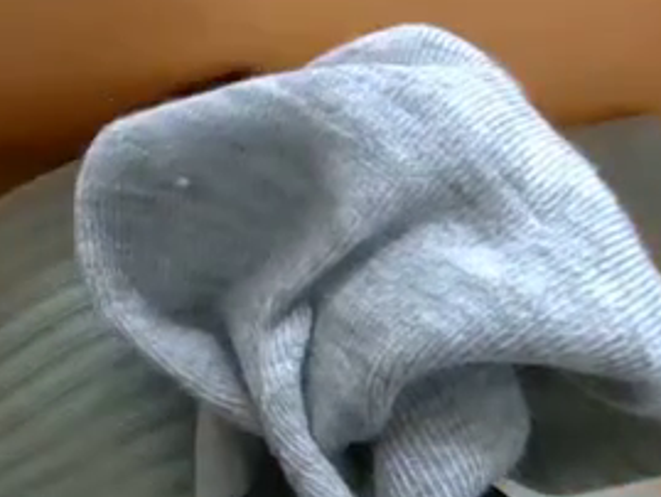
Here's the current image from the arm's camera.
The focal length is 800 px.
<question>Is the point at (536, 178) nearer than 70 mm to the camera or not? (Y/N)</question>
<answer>N</answer>
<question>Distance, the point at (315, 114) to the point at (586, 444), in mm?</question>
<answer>52 mm</answer>
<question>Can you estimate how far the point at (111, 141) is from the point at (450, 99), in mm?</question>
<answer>41 mm</answer>
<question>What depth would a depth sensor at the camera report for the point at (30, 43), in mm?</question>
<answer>104 mm</answer>
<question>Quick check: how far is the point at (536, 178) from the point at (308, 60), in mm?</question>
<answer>45 mm</answer>
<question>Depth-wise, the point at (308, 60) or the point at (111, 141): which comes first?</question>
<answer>The point at (111, 141)</answer>
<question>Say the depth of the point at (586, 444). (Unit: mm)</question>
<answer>99 mm</answer>
